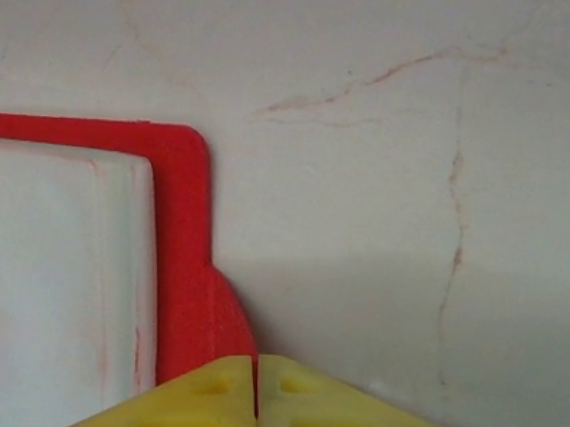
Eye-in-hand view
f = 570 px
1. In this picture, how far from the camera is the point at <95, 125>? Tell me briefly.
Maybe 12.7 centimetres.
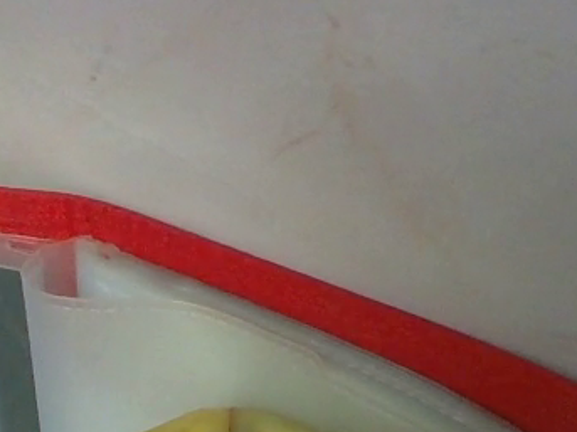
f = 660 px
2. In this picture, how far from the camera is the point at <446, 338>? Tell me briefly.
Maybe 8.2 centimetres.
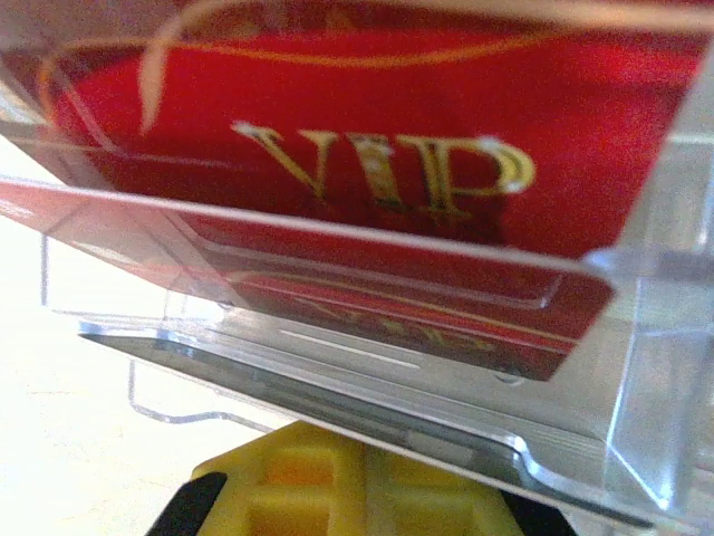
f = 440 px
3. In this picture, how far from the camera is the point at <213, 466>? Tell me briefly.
Maybe 6.6 centimetres.
